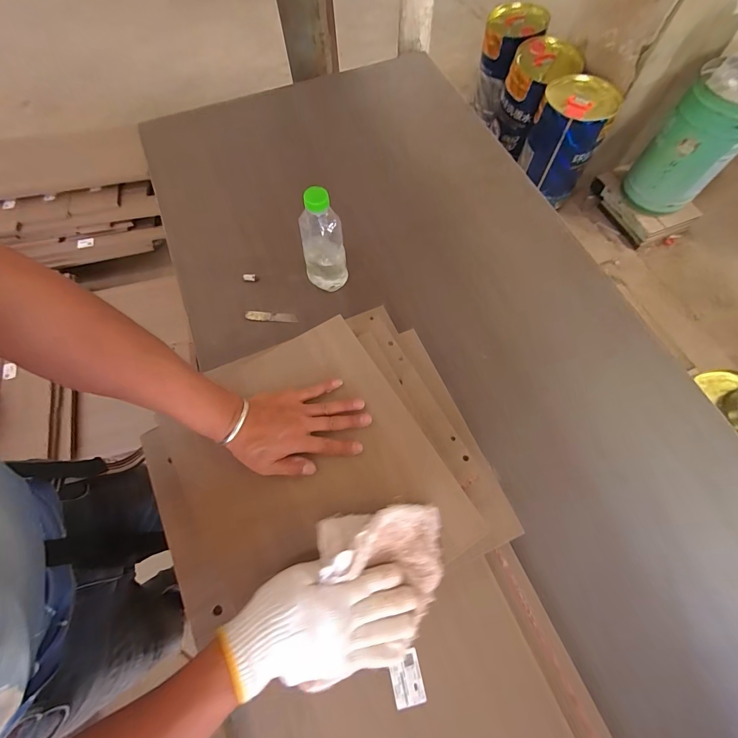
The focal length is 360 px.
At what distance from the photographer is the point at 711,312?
55.24 inches

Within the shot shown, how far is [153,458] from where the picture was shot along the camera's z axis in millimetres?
486

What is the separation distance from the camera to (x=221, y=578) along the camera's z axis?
16.80 inches

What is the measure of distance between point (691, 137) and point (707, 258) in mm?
508

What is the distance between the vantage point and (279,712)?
1038 millimetres

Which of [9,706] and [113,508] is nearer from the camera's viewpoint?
[9,706]

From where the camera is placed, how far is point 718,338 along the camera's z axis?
1.37 metres

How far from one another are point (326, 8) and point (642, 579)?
1518 millimetres

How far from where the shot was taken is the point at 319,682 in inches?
14.33

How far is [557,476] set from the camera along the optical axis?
653mm

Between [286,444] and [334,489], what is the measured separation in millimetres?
86

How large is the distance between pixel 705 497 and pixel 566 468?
20.4cm

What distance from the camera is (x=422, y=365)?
0.58 m

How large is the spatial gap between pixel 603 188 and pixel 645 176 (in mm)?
180

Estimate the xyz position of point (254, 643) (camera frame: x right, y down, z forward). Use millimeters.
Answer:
(-106, 254, 329)

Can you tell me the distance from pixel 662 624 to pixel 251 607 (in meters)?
0.64

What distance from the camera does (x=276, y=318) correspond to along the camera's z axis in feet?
2.38

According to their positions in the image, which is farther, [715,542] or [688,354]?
[688,354]

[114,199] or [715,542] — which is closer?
[715,542]

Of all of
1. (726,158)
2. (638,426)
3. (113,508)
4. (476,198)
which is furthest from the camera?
(726,158)

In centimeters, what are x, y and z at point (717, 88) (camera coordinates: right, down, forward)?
(117.1, -94.4, 119.5)

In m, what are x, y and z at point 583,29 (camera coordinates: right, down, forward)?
(0.805, -1.275, 1.332)

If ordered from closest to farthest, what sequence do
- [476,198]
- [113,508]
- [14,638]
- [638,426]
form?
[14,638], [113,508], [638,426], [476,198]
